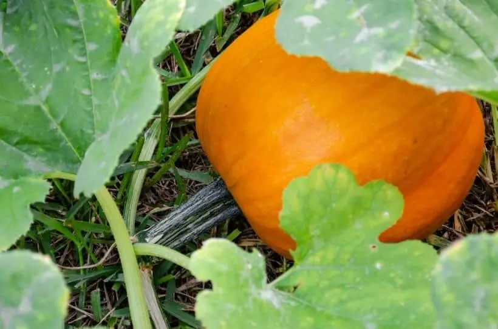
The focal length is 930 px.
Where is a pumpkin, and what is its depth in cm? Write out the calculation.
Location: (331, 125)
Edge pixels: (198, 103), (477, 166)
Size in the image = √((477 - 198)² + (166 - 103)²) = 286 px
Real size ≈ 25.0 cm
Depth = focal length · real size / size in the image = 930 · 25.0 / 286 = 81.3 cm
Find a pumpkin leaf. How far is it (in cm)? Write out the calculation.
Location: (323, 265)
Edge pixels: (197, 296), (430, 247)
Size in the image = √((430 - 197)² + (296 - 247)²) = 238 px
Real size ≈ 19.0 cm
Depth = focal length · real size / size in the image = 930 · 19.0 / 238 = 74.2 cm
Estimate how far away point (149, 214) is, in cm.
100.5
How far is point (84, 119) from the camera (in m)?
0.814
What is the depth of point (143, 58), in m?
0.712
